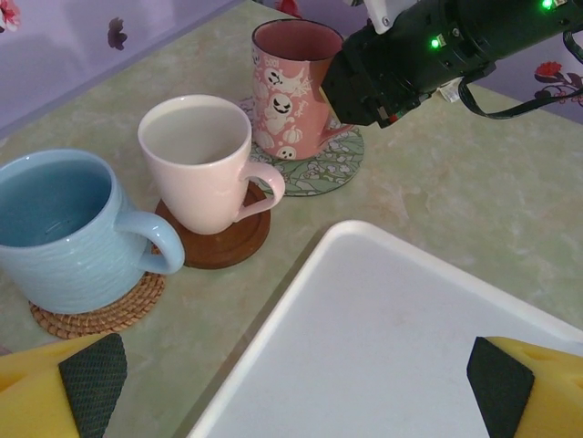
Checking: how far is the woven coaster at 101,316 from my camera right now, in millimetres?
Roughly 280 millimetres from the viewpoint.
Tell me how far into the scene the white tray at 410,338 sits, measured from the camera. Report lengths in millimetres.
It's roughly 293 millimetres from the lens.
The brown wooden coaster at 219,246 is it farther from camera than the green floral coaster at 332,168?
no
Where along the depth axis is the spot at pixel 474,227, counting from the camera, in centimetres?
That's 37.3 centimetres.
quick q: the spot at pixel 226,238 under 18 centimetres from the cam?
no
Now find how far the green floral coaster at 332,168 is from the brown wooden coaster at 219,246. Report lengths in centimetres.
That's roughly 15.9 centimetres.
